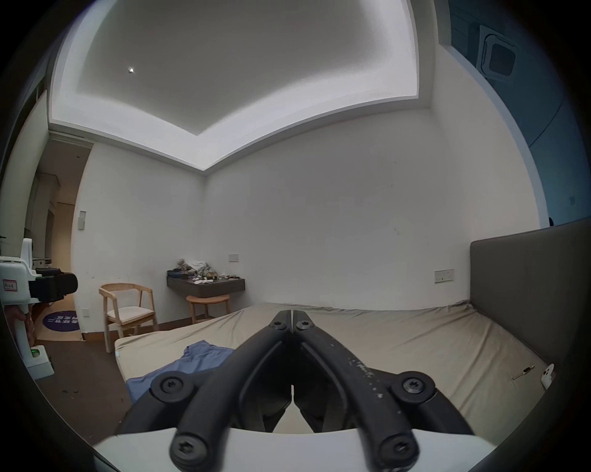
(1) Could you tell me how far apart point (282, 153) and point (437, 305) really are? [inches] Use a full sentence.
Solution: The vector from point (282, 153) to point (437, 305) has a length of 84.7 in.
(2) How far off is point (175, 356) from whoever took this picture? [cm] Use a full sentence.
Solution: From the lens, point (175, 356) is about 59.4 cm away.
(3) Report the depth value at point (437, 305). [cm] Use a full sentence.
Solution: Relative to the camera, point (437, 305) sits at a depth of 102.8 cm.
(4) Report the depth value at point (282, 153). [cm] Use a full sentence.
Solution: From the viewpoint of this photo, point (282, 153) is 185.4 cm away.
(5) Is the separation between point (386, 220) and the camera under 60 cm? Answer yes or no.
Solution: no
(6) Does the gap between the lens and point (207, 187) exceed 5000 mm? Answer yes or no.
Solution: no
